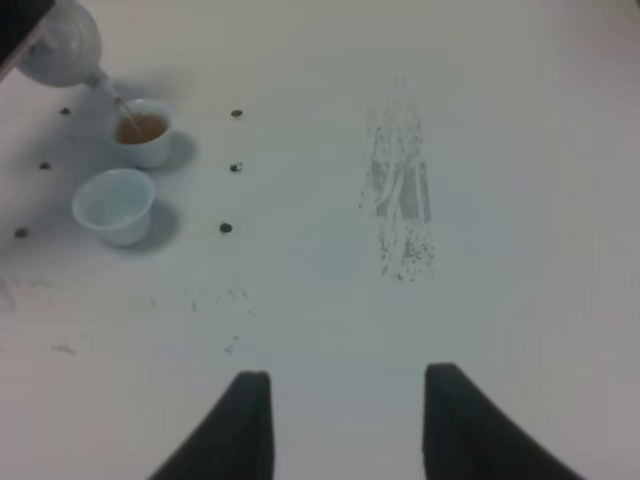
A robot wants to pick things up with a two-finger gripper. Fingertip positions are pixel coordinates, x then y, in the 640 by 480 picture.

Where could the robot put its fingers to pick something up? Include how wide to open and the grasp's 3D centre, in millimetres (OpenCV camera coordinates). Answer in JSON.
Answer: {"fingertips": [[71, 241], [174, 202]], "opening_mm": 82, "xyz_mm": [-150, -17, 470]}

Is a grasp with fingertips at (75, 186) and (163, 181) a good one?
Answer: No

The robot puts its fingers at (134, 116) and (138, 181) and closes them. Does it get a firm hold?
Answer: Yes

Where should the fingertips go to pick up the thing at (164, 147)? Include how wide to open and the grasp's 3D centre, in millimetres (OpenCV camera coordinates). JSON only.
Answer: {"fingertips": [[93, 150], [197, 143]], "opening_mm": 87, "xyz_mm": [-146, -82, 512]}

